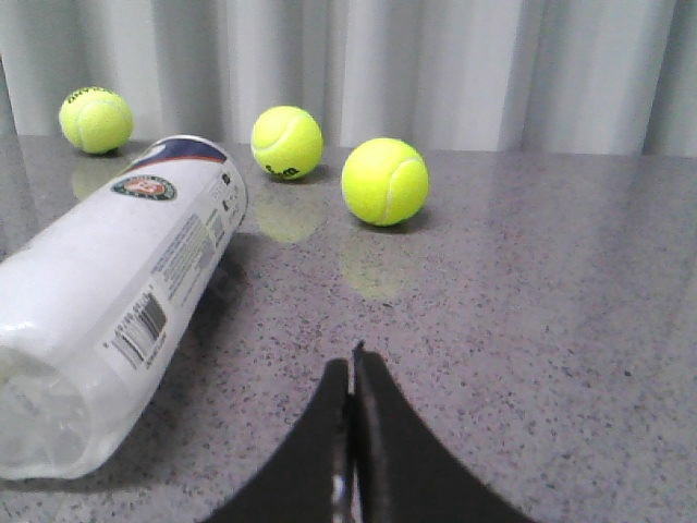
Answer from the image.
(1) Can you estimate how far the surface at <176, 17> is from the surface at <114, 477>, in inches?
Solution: 20.7 inches
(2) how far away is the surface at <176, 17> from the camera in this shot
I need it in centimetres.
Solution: 59.0 centimetres
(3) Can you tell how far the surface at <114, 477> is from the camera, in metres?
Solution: 0.199 metres
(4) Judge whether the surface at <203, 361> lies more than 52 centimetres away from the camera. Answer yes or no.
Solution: No
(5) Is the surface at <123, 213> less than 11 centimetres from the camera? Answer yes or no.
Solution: No
